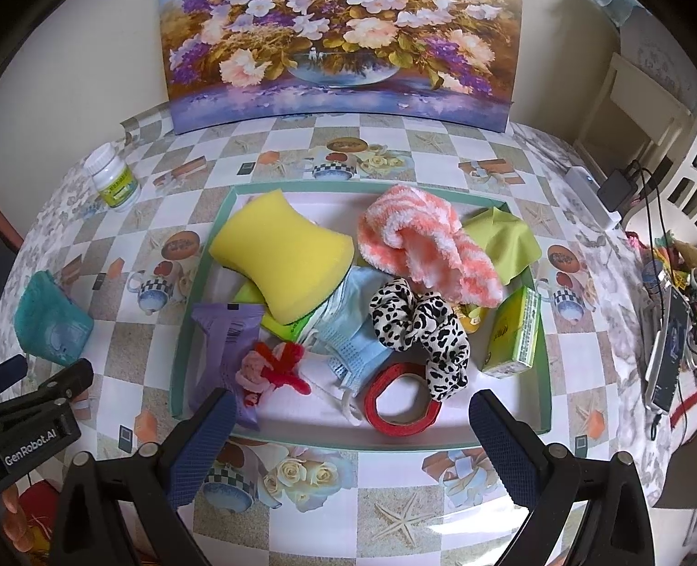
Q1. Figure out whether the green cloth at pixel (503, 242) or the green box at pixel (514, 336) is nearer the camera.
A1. green box

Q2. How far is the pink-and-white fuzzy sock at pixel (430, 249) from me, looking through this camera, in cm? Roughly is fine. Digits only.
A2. 18

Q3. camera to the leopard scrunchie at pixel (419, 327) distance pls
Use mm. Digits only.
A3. 163

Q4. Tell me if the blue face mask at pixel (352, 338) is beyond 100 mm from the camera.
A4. yes

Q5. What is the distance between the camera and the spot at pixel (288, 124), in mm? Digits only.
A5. 382

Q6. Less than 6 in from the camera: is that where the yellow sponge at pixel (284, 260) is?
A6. no

